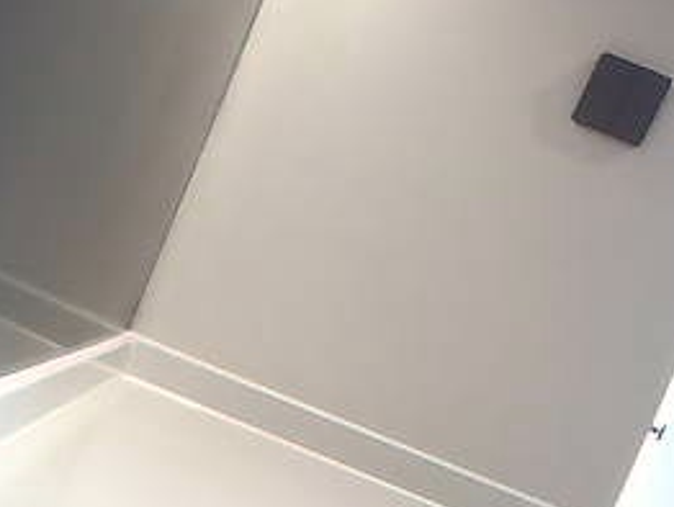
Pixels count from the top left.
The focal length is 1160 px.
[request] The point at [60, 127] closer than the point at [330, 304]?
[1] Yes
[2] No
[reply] [1]
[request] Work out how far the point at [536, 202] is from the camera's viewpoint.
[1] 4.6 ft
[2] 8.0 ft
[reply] [1]
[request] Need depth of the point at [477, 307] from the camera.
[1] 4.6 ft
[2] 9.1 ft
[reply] [1]
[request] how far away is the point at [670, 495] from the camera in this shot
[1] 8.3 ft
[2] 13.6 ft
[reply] [2]
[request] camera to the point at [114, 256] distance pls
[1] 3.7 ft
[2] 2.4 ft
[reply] [1]
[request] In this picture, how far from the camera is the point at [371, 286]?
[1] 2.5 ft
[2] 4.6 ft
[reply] [2]
